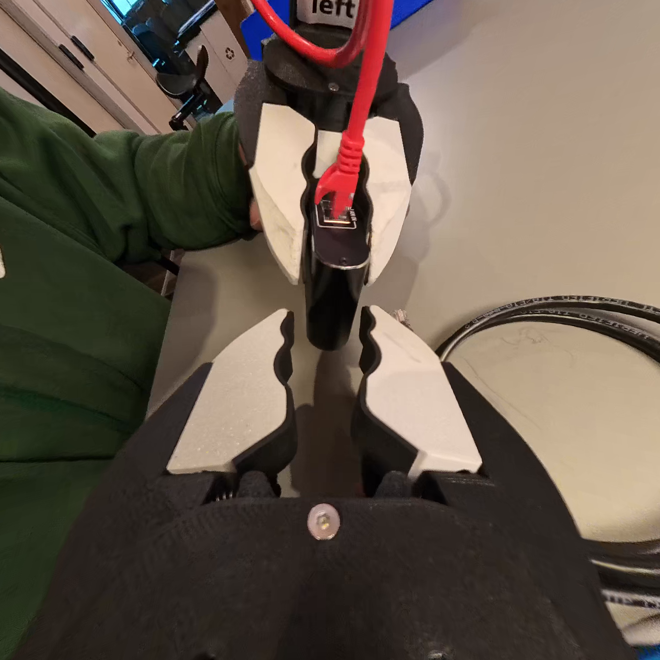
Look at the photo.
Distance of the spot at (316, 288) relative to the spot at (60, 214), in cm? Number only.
32.1
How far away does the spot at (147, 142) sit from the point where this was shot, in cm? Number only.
29.8
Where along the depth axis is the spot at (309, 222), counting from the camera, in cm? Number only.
12.2
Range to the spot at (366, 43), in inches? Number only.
3.2
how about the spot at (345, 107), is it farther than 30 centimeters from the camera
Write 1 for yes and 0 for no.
0
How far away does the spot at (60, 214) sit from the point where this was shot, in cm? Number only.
27.3
